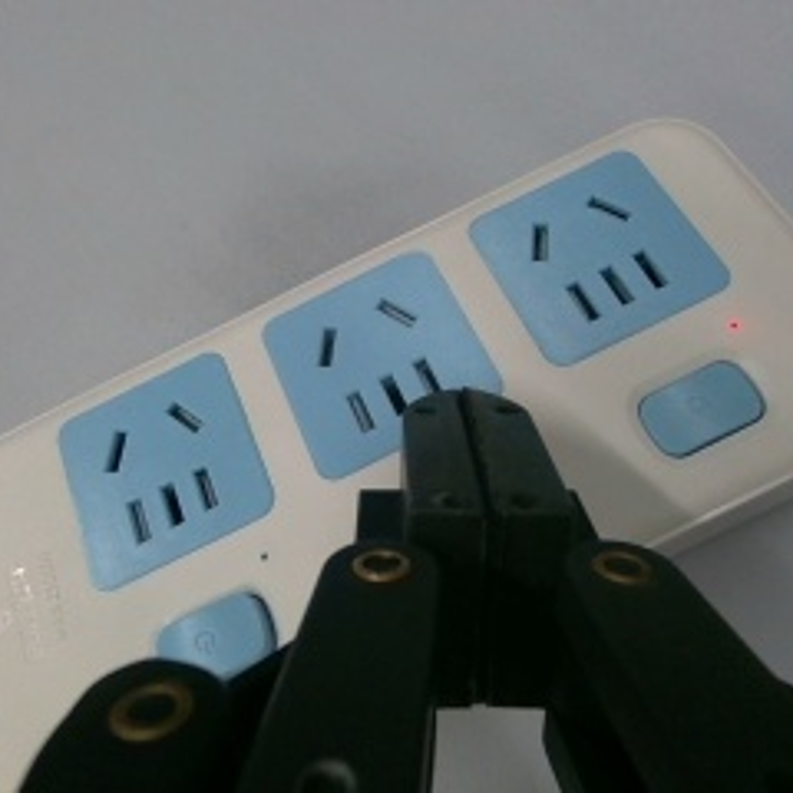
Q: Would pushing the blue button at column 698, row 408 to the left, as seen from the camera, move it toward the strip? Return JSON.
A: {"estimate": "yes"}
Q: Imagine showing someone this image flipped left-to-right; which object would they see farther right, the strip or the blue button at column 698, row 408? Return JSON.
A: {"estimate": "the strip"}
